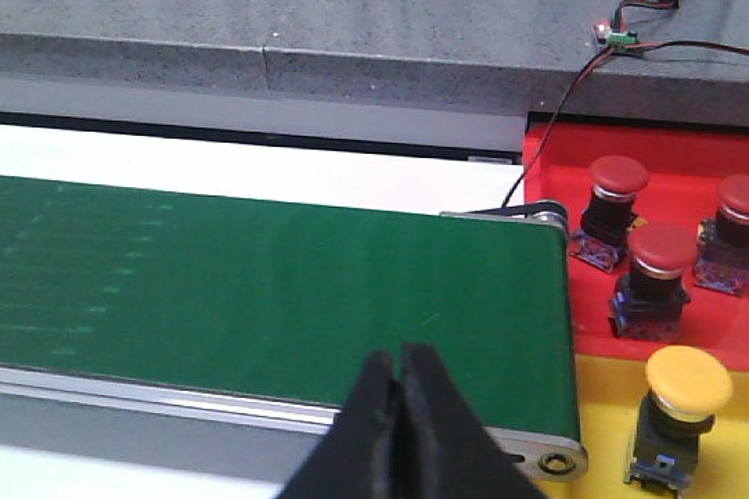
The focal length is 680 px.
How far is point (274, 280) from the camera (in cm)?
37.6
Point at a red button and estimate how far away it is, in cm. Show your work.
Location: (620, 175)
Opposite edges: (591, 174), (648, 174)
Apparent span = 648 - 591 = 57 px
Real span ≈ 3.6 cm
Distance from the camera = focal length · real span / apparent span = 680 · 3.6 / 57 = 42.9 cm
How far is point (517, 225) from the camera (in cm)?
41.4
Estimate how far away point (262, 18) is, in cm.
59.9
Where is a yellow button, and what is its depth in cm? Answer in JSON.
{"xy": [691, 383], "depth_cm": 31.2}
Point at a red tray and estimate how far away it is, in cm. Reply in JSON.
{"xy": [737, 327], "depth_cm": 44.0}
